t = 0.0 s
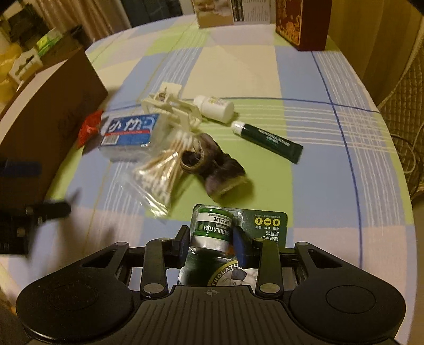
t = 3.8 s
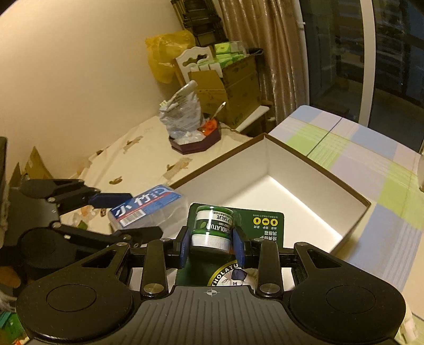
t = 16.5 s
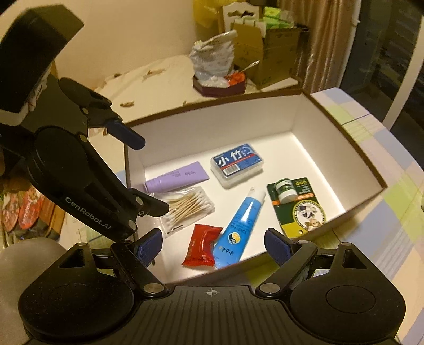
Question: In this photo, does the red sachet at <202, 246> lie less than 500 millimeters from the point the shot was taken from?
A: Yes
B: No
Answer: A

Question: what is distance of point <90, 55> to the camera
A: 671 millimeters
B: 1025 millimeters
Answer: B

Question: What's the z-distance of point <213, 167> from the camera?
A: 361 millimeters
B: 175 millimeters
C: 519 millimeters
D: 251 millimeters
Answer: A

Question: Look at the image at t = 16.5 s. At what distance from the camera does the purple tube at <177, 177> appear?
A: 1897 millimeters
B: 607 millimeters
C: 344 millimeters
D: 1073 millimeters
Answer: C

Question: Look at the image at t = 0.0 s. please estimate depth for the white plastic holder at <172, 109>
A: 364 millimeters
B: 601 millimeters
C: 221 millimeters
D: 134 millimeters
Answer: C

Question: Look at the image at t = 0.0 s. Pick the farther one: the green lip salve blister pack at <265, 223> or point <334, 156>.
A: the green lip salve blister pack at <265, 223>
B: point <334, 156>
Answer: B

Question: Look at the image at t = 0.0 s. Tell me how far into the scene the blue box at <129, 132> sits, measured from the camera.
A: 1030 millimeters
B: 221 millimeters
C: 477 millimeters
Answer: B

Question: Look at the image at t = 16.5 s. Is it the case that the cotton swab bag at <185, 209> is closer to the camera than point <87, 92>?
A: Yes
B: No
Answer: B

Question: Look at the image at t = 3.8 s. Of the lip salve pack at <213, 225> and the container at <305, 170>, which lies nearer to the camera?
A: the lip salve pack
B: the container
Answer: A

